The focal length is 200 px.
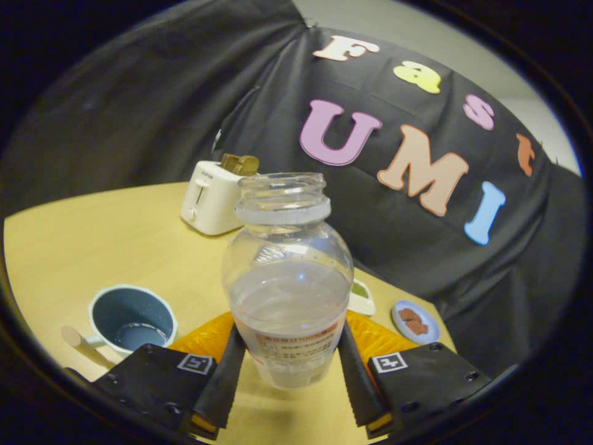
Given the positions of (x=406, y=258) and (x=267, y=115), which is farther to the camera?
(x=267, y=115)

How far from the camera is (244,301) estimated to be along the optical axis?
0.260 ft

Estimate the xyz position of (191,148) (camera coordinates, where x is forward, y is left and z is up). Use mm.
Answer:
(825, 503, 418)

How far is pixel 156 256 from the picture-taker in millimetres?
300

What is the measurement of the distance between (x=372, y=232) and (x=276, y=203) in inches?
29.75

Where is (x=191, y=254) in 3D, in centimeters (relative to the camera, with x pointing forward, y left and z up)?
(35.8, 20.7, -7.0)

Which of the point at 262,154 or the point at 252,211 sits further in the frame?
the point at 262,154

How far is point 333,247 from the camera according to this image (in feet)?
0.290

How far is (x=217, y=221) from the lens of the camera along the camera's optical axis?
1.429 ft

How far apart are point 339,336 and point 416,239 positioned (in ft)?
2.496

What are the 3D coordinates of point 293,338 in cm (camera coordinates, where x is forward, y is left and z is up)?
(7.8, 0.1, -6.0)

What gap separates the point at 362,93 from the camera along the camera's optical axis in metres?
0.692

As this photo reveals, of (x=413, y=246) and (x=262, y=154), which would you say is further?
(x=262, y=154)

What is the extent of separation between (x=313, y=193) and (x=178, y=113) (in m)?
0.913

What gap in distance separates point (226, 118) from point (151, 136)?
0.406m

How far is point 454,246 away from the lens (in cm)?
64.6

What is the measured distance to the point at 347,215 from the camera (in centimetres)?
79.2

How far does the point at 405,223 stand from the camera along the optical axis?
0.716 metres

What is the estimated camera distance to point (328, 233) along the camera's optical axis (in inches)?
3.60

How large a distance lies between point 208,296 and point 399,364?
0.294 m

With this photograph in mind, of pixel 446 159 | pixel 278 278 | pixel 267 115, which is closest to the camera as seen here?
pixel 278 278

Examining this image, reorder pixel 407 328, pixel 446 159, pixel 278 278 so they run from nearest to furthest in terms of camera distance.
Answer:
pixel 278 278 → pixel 407 328 → pixel 446 159

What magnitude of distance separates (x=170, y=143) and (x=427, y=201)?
1.114m
